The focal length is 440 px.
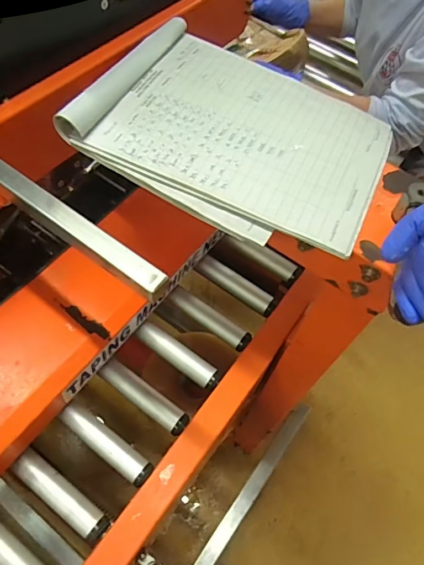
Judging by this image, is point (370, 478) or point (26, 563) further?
point (370, 478)

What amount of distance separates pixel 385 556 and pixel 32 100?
1.421m

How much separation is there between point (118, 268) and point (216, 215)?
0.109 metres

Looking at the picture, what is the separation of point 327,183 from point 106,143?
0.703ft

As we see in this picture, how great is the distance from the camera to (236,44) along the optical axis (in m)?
0.789

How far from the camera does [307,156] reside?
1.417 feet

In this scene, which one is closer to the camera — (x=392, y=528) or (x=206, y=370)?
(x=206, y=370)

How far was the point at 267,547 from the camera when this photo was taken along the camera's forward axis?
1207 millimetres

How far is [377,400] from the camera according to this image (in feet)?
4.557

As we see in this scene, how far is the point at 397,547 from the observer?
4.092ft

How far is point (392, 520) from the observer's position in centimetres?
127.6

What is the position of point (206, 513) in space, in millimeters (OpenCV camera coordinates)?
(-17, 673, 1267)

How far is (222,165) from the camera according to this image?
16.36 inches

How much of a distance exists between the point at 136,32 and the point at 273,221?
290 millimetres

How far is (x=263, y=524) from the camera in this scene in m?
1.234

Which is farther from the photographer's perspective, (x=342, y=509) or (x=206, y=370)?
(x=342, y=509)

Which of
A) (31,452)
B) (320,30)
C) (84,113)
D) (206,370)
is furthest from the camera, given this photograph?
(320,30)

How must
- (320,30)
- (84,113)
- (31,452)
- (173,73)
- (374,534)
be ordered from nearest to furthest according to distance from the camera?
(84,113)
(173,73)
(31,452)
(320,30)
(374,534)

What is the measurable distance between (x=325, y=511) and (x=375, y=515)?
0.147 m

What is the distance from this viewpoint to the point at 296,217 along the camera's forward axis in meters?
0.394

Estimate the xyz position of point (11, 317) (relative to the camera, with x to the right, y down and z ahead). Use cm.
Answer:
(-23.9, 4.2, 51.9)

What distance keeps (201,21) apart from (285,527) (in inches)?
49.88

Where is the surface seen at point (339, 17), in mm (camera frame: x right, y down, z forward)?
(267, -555, 915)
